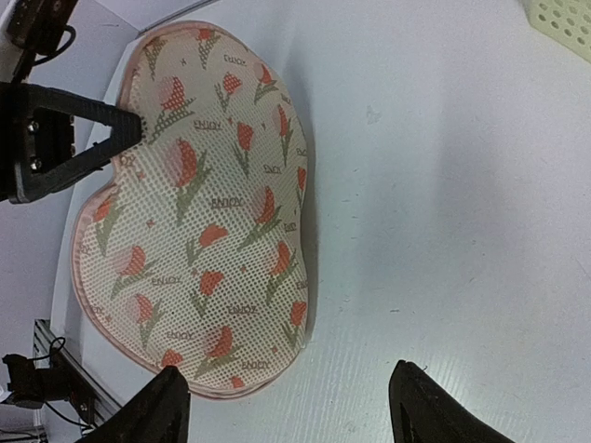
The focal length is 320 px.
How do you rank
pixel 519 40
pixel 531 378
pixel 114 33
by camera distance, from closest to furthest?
1. pixel 531 378
2. pixel 519 40
3. pixel 114 33

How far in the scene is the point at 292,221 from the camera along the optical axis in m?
0.250

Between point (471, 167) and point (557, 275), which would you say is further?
point (471, 167)

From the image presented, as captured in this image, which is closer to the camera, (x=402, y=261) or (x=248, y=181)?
(x=248, y=181)

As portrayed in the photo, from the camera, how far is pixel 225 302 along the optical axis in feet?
0.697

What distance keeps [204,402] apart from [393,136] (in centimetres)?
34.1

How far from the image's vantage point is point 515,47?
0.748 feet

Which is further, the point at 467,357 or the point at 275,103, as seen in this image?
the point at 275,103

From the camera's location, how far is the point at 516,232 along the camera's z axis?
209 mm

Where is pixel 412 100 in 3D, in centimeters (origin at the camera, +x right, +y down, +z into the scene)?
(10.9, -11.2, 27.0)

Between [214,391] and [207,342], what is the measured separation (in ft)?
0.181

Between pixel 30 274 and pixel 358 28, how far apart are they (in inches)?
29.51

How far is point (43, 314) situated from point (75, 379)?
233 mm

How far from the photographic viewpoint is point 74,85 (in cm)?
55.4

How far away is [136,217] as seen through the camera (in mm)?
174

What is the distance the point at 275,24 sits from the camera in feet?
1.250

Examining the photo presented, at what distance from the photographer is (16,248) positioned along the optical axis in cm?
48.4

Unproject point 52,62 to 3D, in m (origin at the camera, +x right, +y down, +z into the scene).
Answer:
(-0.524, -0.346, 0.493)

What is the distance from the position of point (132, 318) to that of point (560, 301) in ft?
1.027

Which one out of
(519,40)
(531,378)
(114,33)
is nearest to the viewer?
(531,378)

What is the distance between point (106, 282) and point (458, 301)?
25.3 cm

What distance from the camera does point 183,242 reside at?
7.54 inches

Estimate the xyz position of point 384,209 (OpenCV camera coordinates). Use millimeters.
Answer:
(76, -10, 265)
